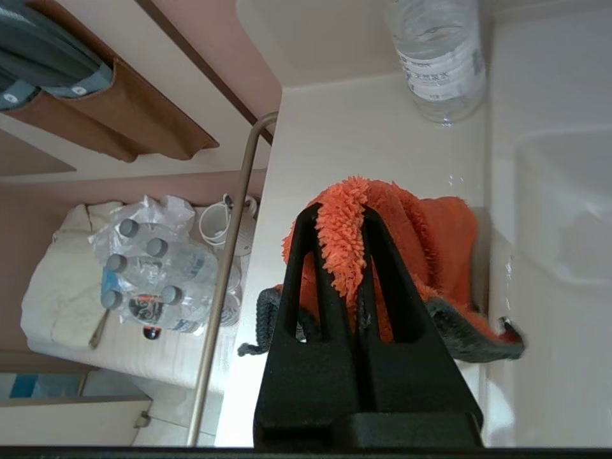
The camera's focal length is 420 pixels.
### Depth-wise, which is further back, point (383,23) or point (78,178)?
point (78,178)

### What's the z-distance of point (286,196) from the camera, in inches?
approximately 17 inches

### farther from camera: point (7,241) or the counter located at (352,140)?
point (7,241)

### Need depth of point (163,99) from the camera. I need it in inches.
approximately 22 inches

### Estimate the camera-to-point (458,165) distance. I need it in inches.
approximately 15 inches

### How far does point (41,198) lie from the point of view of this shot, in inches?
approximately 46 inches

